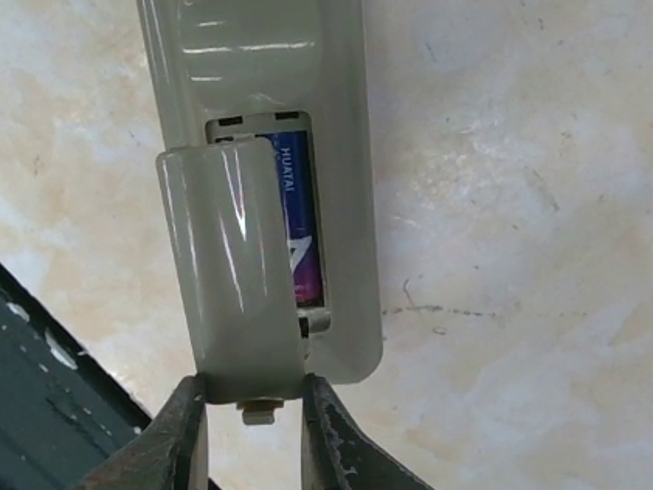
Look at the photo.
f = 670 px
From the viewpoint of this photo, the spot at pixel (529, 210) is 0.181 meters away.
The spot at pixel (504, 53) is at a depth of 0.166 meters.
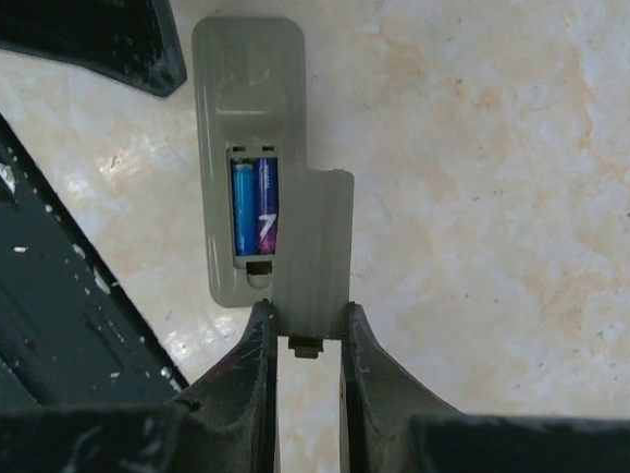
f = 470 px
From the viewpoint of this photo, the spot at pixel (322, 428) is 0.270 meters away.
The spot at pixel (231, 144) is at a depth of 0.209 meters.
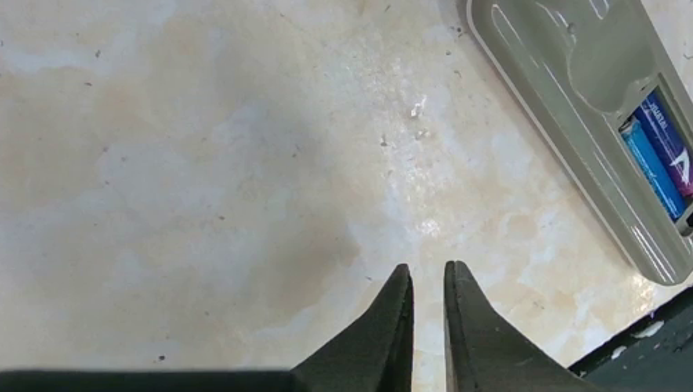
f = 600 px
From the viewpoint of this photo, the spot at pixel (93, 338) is 0.158 meters away.
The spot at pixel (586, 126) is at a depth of 0.170 meters.
